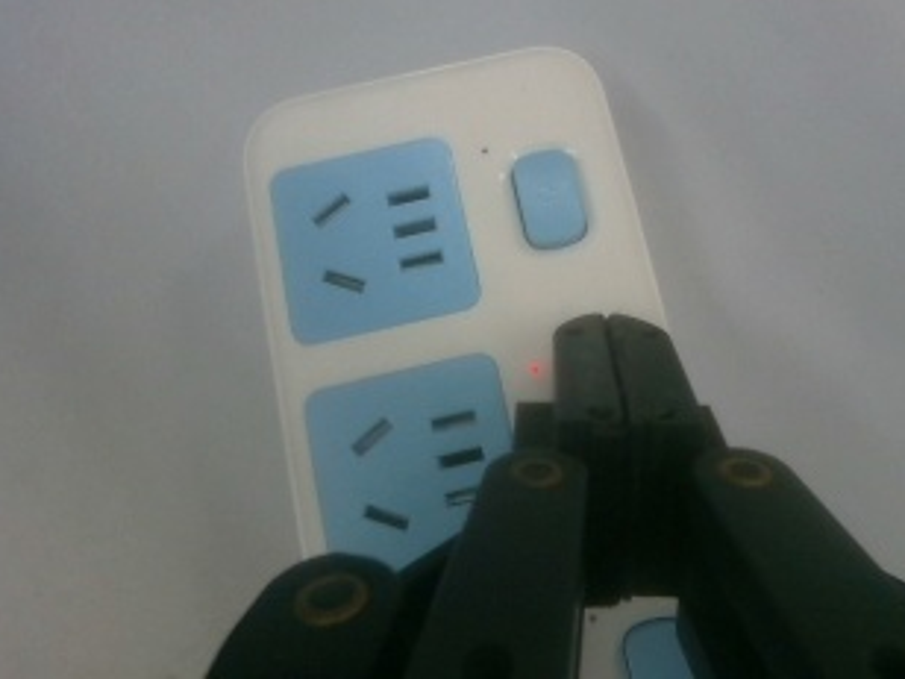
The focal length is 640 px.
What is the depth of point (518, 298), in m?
0.11
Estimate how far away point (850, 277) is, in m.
0.15
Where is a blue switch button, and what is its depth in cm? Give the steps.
Position in the image: (550, 198)
Opposite edges: (540, 150), (561, 245)
Apparent span = √((561 − 540)² + (245 − 150)²) = 97 px
Actual span ≈ 1.8 cm
Depth = focal length × actual span ÷ apparent span = 640 × 1.8 ÷ 97 = 11.9 cm
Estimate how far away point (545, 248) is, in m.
0.11
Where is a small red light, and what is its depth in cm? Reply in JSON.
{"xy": [536, 368], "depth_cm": 11.1}
